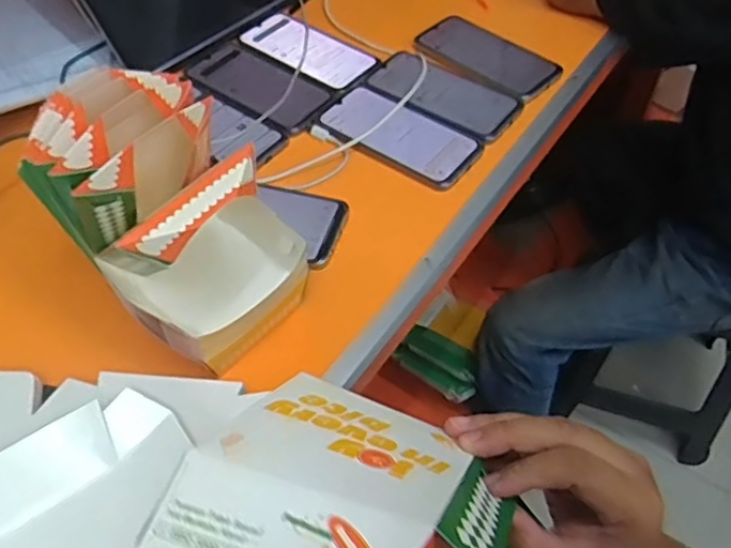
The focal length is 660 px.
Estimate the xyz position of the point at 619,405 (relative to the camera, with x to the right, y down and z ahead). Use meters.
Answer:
(0.524, 0.271, 1.341)

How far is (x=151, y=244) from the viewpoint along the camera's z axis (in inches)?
15.89

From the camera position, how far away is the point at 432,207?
65.4cm

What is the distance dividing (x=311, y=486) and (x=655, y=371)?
1571mm

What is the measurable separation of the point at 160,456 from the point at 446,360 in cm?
74.4

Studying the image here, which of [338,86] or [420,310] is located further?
[338,86]

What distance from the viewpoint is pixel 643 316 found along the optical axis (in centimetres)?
96.8

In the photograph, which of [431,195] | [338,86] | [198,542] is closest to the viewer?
[198,542]

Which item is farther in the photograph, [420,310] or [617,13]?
[617,13]

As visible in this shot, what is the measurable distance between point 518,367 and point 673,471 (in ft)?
2.21

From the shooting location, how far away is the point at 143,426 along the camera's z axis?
0.48 meters

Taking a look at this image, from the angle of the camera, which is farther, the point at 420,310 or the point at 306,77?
the point at 306,77

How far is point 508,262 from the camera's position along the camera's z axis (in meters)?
1.45

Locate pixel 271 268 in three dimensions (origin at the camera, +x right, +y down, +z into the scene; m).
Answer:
(-0.076, -0.005, 0.548)

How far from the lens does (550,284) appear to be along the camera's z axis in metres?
0.95

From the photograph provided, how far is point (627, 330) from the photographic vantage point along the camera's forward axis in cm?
97.8

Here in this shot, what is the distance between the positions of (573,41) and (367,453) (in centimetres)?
63.7

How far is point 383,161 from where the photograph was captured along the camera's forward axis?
68.2 centimetres

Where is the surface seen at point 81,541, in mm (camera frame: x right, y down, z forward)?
(-186, 176, 449)

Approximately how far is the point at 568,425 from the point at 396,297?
0.27 metres

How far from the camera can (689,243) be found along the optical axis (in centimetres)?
97.8

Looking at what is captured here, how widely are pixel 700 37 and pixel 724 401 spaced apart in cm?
77.8

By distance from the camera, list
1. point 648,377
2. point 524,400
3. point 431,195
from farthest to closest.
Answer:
point 648,377 → point 524,400 → point 431,195
